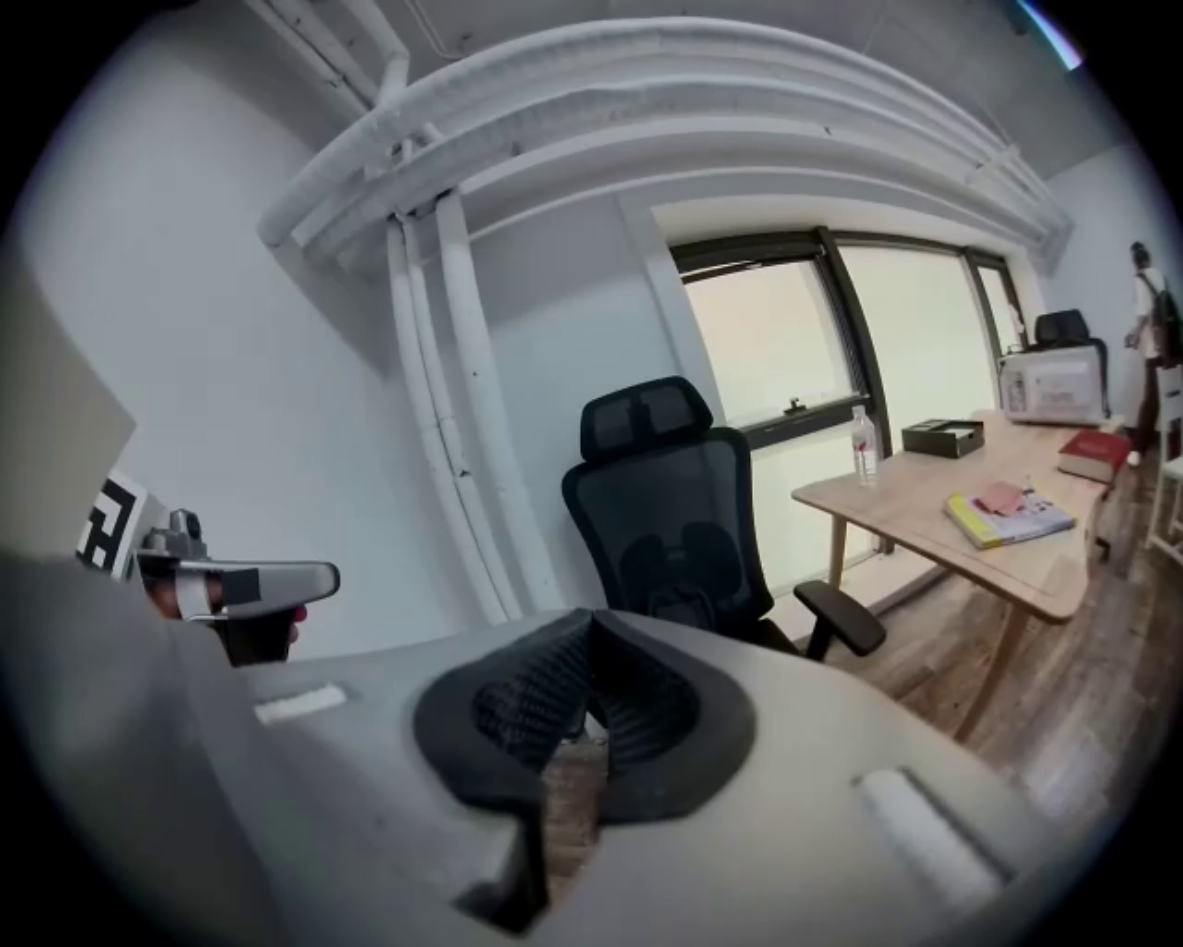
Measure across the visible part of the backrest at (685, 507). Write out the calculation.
Real size ≈ 48.7 cm
Opposite edges: (577, 524), (750, 497)
Apparent size = √((750 − 577)² + (524 − 497)²) = 175 px
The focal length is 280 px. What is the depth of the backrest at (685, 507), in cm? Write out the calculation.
Distance from the camera = focal length × real size ÷ apparent size = 280 × 48.7 ÷ 175 = 77.9 cm
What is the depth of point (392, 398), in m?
0.925
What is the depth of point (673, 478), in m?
0.742
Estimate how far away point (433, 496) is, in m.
0.951
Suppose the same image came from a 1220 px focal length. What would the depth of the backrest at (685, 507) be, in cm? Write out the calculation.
Distance from the camera = focal length × real size ÷ apparent size = 1220 × 48.7 ÷ 175 = 339.5 cm
